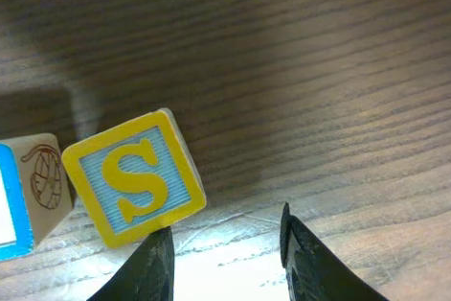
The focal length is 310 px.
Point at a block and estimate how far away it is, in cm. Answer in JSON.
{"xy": [129, 165], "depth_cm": 8.2}
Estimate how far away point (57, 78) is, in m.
0.105
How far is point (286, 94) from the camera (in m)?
0.116
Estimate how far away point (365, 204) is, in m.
0.124
